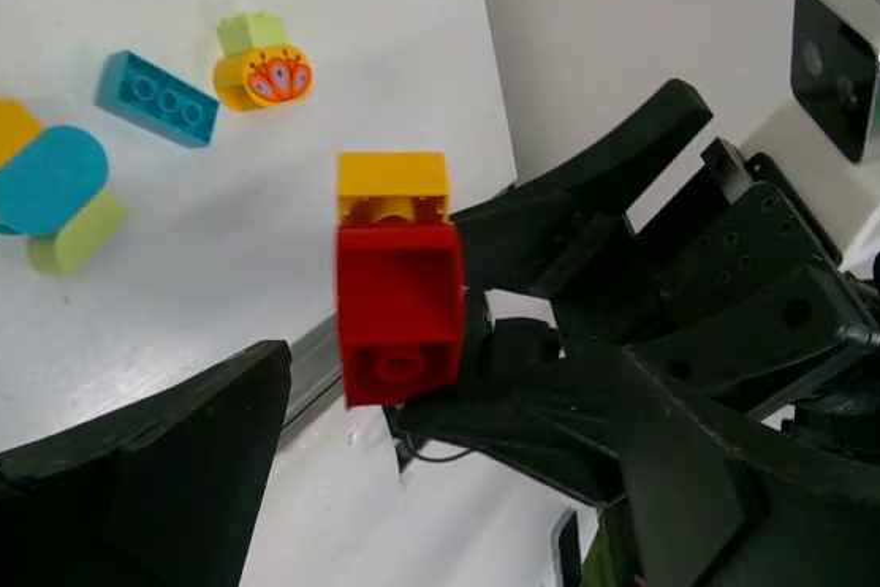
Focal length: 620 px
[request] If the small lime green plastic brick at [250, 30] is struck on the side facing away from the yellow lego at [0, 125], which way does it get knocked from the camera's view, left or right?
[reply] left
[request] If your gaze crosses the photo side to side and lands on the yellow lego at [0, 125] earlier than the small lime green plastic brick at [250, 30], which edge is it heading toward, left or right?
[reply] right
